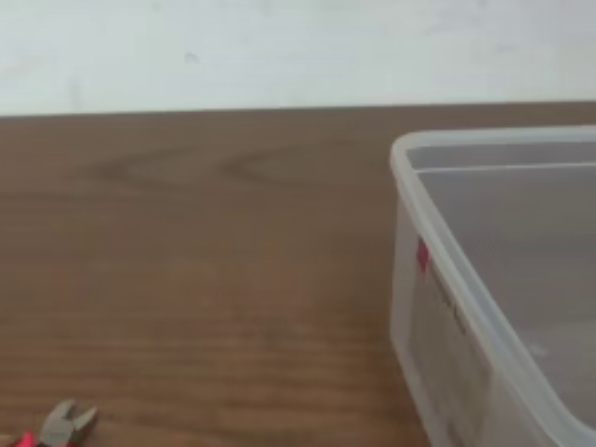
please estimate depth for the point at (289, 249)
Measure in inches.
Maybe 17.3 inches.
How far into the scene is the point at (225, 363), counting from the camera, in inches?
Depth: 13.9 inches.
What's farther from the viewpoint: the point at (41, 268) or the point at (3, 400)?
The point at (41, 268) is further.
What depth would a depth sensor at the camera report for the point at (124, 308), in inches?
15.1 inches from the camera.
